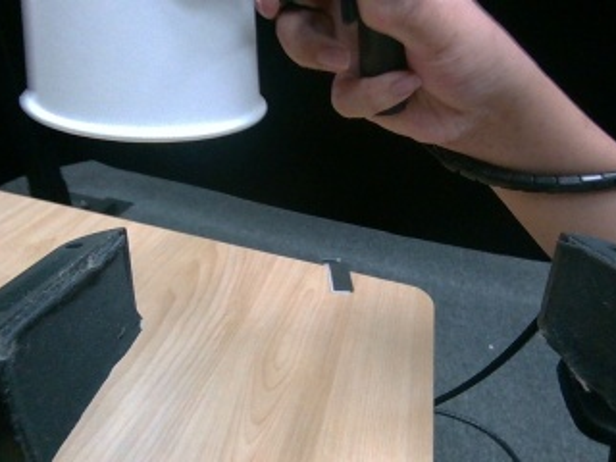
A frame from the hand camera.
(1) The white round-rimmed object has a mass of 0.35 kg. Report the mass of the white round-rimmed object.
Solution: 0.35 kg
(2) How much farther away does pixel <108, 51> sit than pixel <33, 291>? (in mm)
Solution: approximately 61 mm
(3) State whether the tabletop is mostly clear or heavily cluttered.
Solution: Mostly clear
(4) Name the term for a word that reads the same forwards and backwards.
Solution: Such a word is called a palindrome.
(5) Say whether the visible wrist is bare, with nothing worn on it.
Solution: No, it has a dark bracelet.
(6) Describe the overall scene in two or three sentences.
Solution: A light wood-grain tabletop with a rounded corner fills much of the view, with a small dark piece near its far edge. Above it are a white, round-rimmed object and a hand gripping something black, with a dark bracelet on the wrist. Two dark gripper jaws frame the sides, and behind the table are a grey floor and a dark background.
